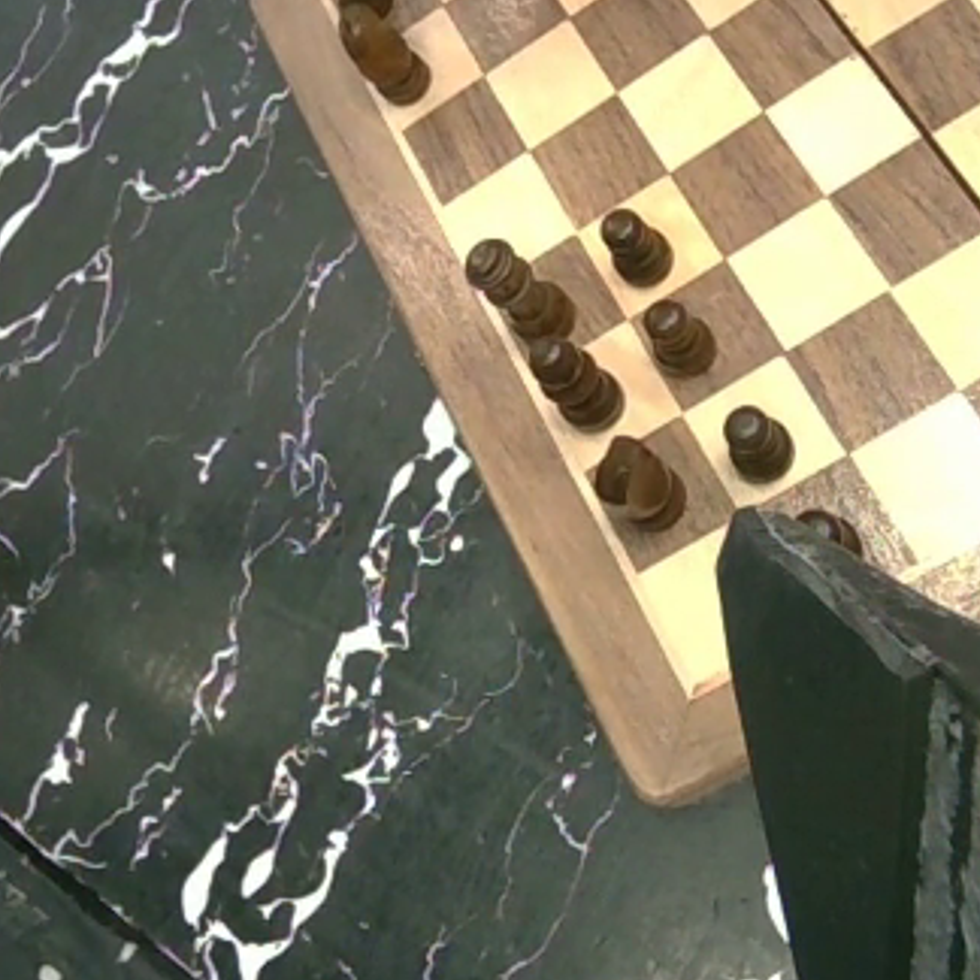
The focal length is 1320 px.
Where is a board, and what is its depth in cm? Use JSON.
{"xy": [657, 83], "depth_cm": 36.6}
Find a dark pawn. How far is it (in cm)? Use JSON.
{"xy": [642, 249], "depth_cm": 33.8}
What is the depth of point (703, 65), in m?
0.362
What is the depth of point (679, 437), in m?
0.336
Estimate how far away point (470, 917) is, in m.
0.348
